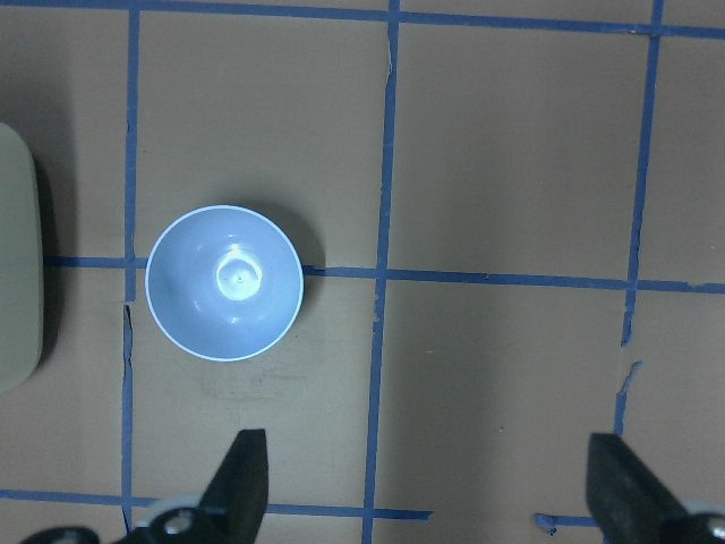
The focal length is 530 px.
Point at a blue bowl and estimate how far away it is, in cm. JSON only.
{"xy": [222, 269], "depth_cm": 50.6}
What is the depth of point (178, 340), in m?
0.47
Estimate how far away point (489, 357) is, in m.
0.52
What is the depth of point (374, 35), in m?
0.49
